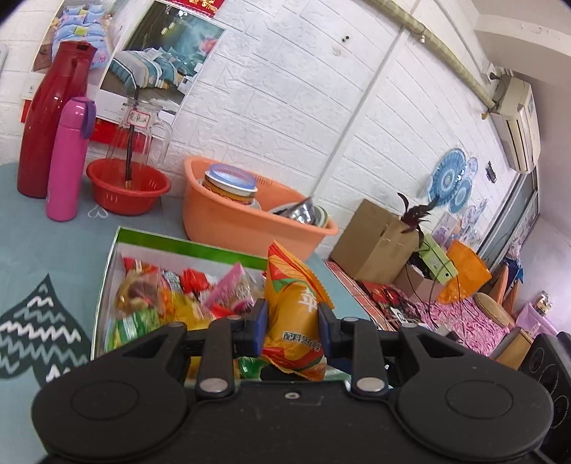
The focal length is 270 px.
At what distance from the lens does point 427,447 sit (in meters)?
0.037

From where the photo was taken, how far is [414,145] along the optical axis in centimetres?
82.2

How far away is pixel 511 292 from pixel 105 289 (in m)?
3.392

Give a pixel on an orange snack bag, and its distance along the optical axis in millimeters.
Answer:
(292,307), 135 millimeters

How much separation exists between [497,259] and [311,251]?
8.657 feet

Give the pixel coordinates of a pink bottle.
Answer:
[67, 160]

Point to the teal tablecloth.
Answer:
[53, 242]

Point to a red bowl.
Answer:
(128, 189)

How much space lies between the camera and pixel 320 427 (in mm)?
47

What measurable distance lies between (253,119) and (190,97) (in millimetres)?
158

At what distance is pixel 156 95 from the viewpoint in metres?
0.411

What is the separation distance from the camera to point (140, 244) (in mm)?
292

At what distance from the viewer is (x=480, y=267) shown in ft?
3.460

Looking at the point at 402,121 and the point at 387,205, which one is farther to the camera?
the point at 387,205

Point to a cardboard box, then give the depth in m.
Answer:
(374, 242), 0.794 m

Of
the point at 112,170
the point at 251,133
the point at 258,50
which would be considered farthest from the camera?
the point at 251,133

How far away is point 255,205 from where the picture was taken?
50.6 centimetres

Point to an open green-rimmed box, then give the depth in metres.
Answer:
[150, 240], 0.295 metres

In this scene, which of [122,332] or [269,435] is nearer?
[269,435]

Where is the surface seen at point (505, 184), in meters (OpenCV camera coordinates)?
(1.536, -0.432, 1.420)

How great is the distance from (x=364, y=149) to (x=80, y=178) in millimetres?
724

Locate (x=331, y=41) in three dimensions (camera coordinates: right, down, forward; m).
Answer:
(0.095, -0.499, 0.509)

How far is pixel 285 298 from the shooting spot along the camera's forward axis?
0.139 meters
